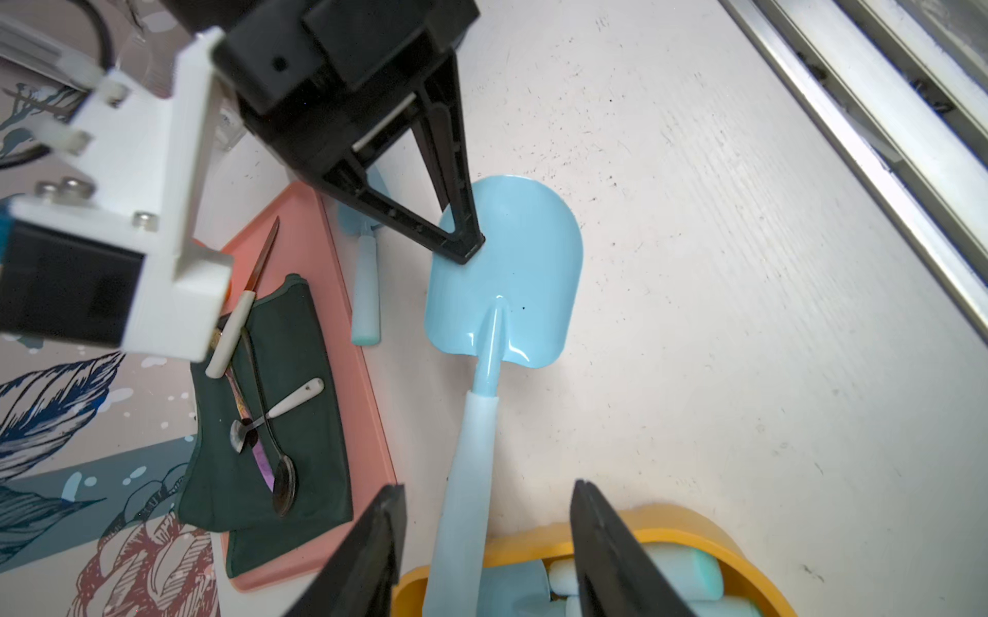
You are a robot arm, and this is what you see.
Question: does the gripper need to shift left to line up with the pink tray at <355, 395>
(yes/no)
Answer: yes

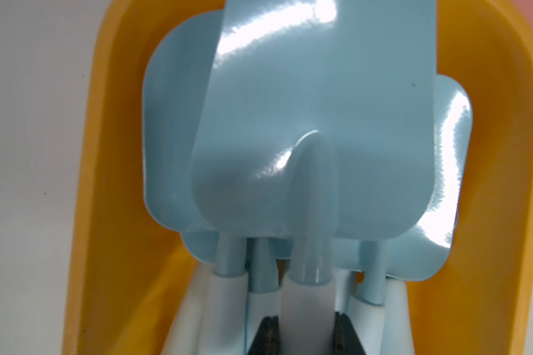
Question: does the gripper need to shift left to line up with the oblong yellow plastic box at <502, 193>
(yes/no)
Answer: no

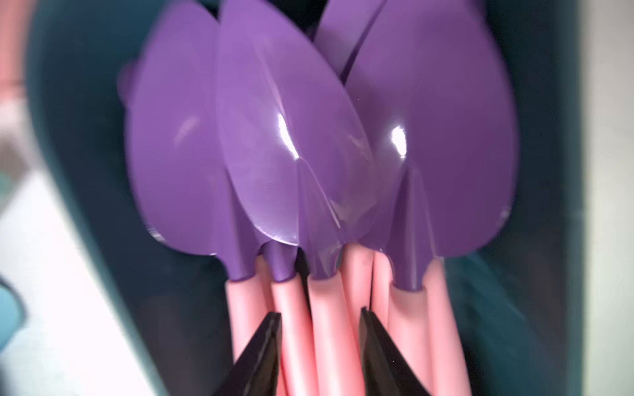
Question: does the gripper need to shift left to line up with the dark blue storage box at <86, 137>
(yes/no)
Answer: yes

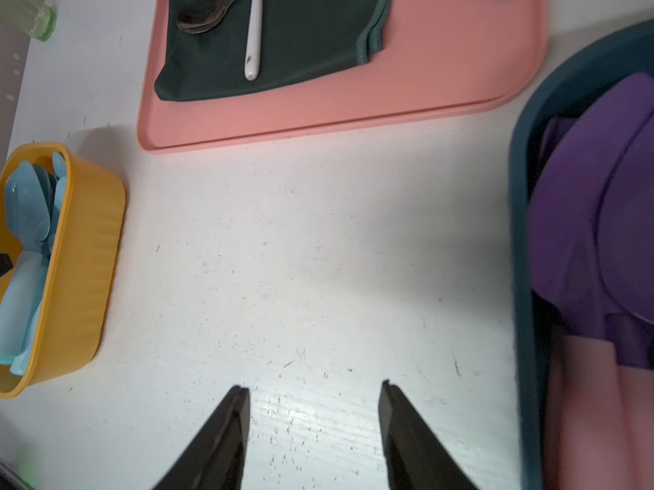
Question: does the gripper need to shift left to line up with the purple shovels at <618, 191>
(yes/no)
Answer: no

